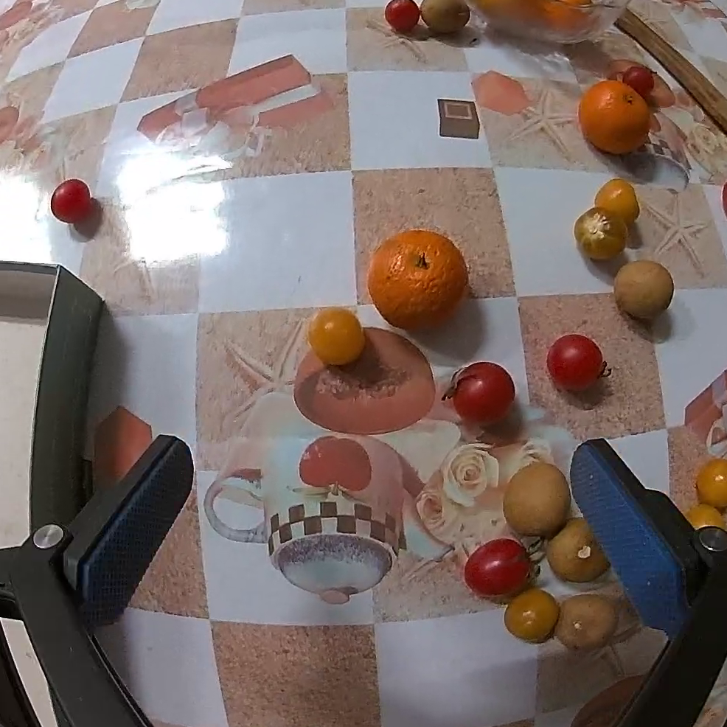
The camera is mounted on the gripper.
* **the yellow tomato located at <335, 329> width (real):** 2.0 cm
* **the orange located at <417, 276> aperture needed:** 3.5 cm
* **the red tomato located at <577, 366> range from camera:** 15.8 cm
